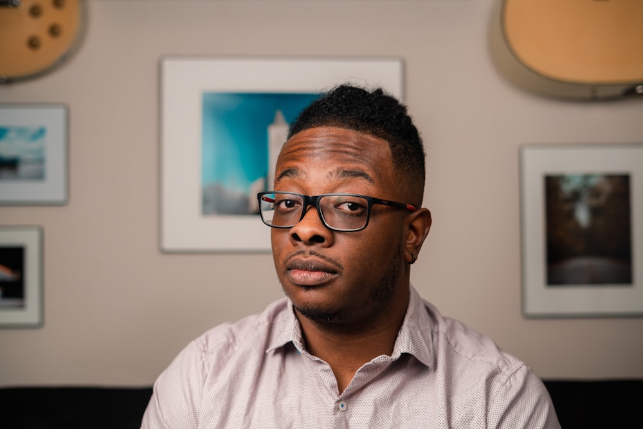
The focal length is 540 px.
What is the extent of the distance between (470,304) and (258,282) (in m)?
0.83

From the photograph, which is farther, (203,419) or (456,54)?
(456,54)

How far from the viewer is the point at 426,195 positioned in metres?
2.07

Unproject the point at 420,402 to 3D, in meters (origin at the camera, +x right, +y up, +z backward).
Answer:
(0.22, -0.42, -1.19)

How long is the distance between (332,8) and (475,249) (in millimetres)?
1089

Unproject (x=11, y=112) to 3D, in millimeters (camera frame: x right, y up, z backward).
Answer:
(-1183, 391, -2053)

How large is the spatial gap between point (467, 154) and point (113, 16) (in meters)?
1.46

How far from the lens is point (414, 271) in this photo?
208 centimetres

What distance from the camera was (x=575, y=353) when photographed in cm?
208

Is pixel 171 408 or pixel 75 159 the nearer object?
pixel 171 408

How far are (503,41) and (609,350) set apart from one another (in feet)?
4.11

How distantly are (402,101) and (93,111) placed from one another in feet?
3.89

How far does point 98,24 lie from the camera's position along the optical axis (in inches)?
81.4

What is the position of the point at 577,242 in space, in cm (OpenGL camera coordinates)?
(99, -11, -208)

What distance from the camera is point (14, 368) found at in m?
2.04

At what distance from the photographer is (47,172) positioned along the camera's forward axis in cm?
205

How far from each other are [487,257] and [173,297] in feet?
4.00

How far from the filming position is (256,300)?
6.80 feet

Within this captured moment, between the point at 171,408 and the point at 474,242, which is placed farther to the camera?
the point at 474,242

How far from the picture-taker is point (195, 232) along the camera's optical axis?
205 centimetres

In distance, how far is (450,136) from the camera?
208 cm
